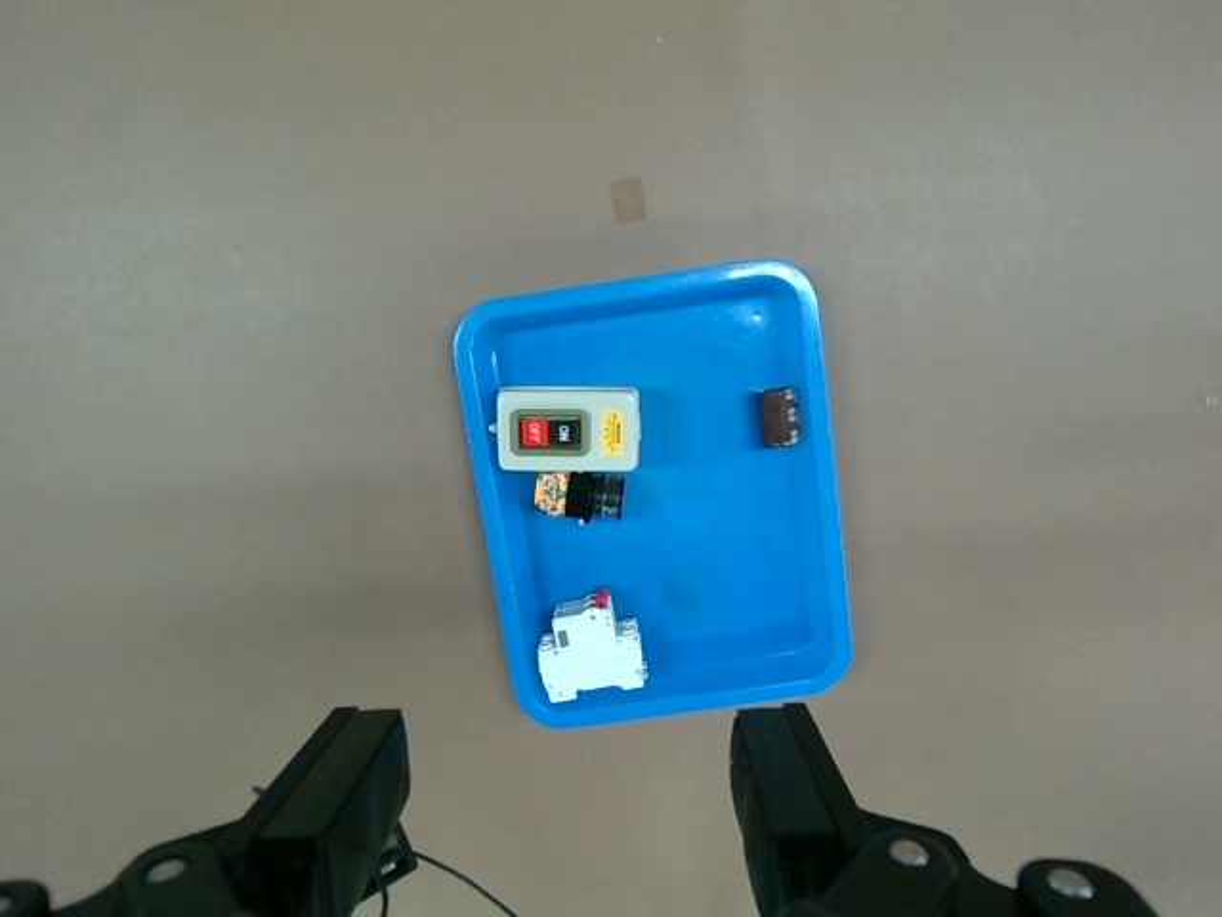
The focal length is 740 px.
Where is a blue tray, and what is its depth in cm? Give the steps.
Position in the image: (722, 554)
Edge pixels: (629, 282), (687, 712)
Span in the image = sqrt((687 - 629)^2 + (712 - 282)^2) = 434 px
Actual span: about 32.8 cm
Distance from the camera = focal length * actual span / span in the image = 740 * 32.8 / 434 = 55.9 cm
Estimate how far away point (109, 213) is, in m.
0.541
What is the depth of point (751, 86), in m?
0.526
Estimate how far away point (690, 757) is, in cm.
61.5
